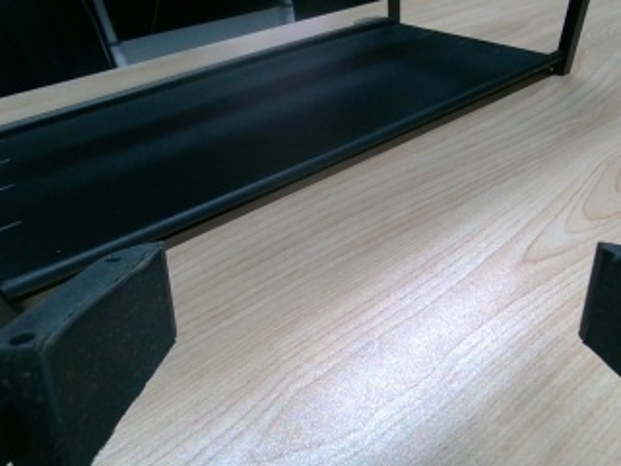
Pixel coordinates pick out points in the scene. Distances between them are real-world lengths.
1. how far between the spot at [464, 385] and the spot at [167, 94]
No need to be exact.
17 inches
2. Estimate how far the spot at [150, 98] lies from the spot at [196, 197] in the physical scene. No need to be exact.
9 inches
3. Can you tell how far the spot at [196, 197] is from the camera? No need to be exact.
12 inches
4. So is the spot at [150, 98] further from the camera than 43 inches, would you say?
no
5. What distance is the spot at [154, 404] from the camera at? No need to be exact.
8 inches
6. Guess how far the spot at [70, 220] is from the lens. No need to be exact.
11 inches
